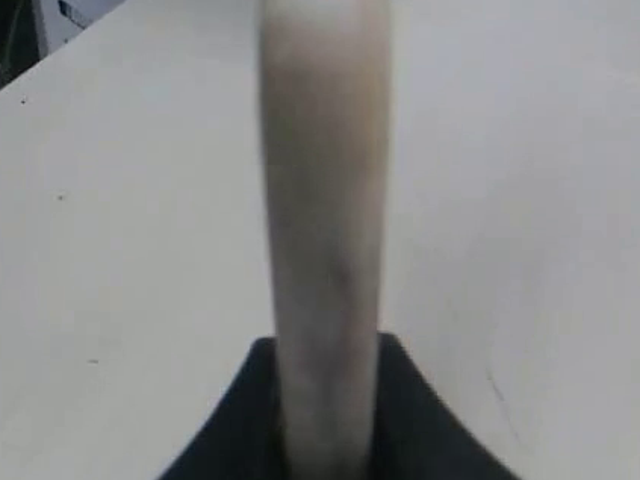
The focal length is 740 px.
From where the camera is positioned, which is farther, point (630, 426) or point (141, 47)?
point (141, 47)

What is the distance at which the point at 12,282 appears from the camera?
1.213 feet

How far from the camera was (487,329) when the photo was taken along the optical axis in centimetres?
39.7

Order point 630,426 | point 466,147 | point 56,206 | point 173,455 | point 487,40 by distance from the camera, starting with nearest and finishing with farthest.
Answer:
point 173,455 → point 630,426 → point 56,206 → point 466,147 → point 487,40

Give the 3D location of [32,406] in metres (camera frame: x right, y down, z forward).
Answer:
(-0.121, 0.070, 0.323)

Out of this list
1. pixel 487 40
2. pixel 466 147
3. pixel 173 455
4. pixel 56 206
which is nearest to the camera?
pixel 173 455

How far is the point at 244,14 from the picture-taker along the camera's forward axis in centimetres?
61.8

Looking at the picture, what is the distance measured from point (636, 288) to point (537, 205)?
0.258ft

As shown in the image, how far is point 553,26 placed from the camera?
26.84 inches

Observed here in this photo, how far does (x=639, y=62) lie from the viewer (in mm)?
650

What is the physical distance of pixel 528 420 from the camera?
0.359 metres

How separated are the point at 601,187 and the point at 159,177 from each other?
29.2cm

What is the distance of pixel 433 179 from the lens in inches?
19.09

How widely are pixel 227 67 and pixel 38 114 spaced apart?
0.143 meters

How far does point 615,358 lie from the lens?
15.59 inches

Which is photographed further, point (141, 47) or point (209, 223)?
point (141, 47)

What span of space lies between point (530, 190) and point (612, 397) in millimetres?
158

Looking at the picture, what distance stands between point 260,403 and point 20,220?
34.4 centimetres

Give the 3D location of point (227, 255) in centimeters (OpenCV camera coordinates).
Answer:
(-5.0, 0.8, 40.7)

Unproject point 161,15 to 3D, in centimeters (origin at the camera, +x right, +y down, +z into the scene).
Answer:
(-12.9, -18.2, 59.6)

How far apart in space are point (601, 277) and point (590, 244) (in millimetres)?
28

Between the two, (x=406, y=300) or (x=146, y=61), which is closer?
(x=406, y=300)

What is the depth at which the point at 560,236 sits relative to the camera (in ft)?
1.510
